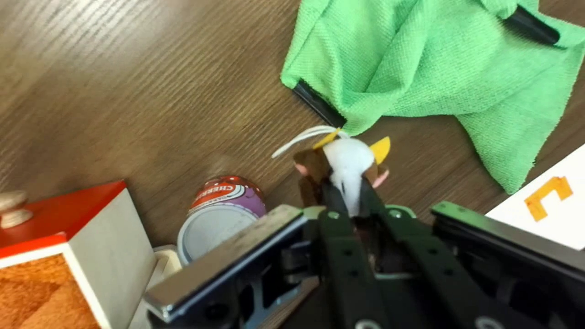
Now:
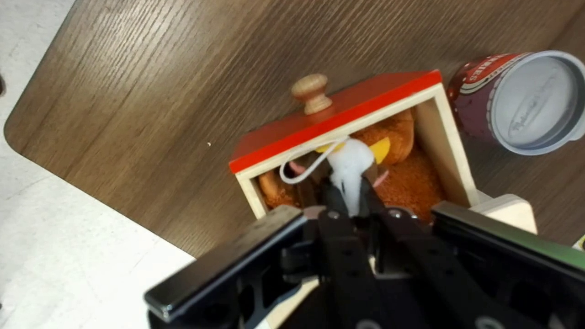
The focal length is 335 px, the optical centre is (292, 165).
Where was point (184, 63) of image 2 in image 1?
out of view
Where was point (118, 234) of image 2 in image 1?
hidden
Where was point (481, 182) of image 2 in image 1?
hidden
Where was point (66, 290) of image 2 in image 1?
out of view
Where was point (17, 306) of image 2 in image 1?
out of view
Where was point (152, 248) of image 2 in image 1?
hidden
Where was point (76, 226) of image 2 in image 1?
out of view
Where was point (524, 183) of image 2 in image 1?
hidden
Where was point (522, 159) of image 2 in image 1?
hidden
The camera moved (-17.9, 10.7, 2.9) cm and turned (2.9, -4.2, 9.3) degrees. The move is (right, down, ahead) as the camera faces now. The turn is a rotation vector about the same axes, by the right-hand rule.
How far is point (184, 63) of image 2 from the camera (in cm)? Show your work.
Match in image 1: out of view, so can't triangulate
Depth by eye ≈ 25.3 cm
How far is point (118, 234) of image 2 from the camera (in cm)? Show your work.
Match in image 1: hidden, so can't triangulate
Depth by eye ≈ 102.7 cm
